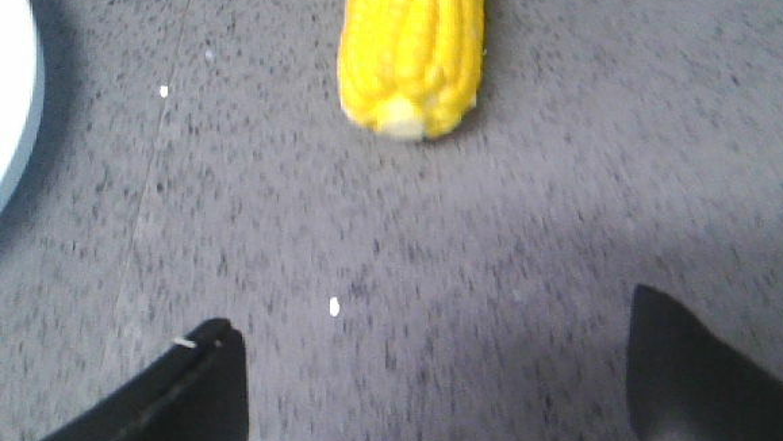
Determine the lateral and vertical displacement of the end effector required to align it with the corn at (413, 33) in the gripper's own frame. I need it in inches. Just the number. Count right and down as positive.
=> -0.3, -1.6
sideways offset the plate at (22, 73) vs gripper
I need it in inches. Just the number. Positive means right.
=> -6.0
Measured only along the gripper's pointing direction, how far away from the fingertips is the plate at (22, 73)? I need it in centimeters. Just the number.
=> 14.6
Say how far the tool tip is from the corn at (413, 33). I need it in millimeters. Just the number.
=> 121
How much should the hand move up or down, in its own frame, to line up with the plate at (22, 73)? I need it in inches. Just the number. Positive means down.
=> -0.8
